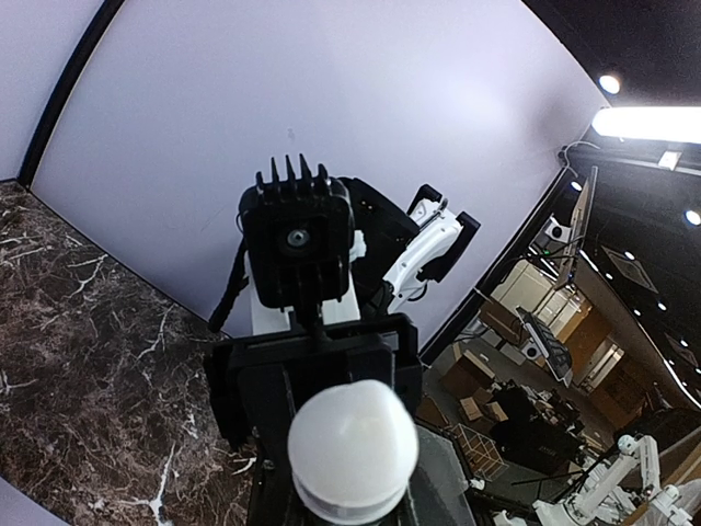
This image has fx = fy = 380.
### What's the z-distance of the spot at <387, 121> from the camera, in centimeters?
67.9cm

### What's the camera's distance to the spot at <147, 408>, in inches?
17.2in

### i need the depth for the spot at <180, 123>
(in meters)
0.661m

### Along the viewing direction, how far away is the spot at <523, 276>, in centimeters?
399.8cm

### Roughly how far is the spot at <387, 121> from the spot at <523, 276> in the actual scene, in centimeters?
390.1cm

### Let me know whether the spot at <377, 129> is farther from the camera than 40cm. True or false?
True

